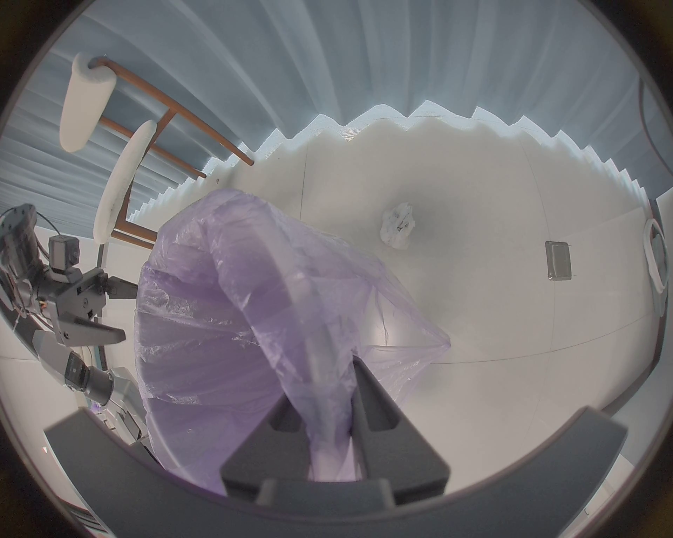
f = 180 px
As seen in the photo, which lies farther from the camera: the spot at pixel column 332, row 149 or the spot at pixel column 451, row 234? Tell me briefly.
The farther one is the spot at pixel column 332, row 149.
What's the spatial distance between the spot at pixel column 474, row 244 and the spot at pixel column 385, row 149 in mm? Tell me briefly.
roughly 402 mm
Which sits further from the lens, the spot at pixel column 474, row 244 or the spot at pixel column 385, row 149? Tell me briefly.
The farther one is the spot at pixel column 385, row 149.
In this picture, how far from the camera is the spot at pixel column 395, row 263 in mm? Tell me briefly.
470 mm.
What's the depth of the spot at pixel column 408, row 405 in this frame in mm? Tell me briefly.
407 mm from the camera.
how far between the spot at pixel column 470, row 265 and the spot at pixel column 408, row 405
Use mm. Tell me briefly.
Around 414 mm.
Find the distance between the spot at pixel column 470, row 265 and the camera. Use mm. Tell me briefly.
The depth is 414 mm.
